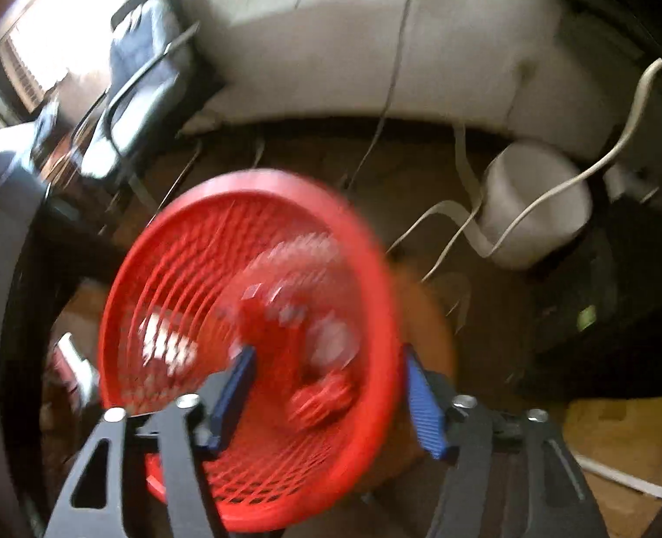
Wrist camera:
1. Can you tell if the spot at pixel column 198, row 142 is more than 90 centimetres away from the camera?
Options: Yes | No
Yes
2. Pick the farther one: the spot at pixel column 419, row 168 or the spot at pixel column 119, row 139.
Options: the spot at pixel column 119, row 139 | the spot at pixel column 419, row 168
the spot at pixel column 419, row 168
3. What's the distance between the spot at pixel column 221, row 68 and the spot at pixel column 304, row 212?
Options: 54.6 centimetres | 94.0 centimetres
94.0 centimetres
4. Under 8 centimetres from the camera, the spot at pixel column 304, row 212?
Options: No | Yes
No
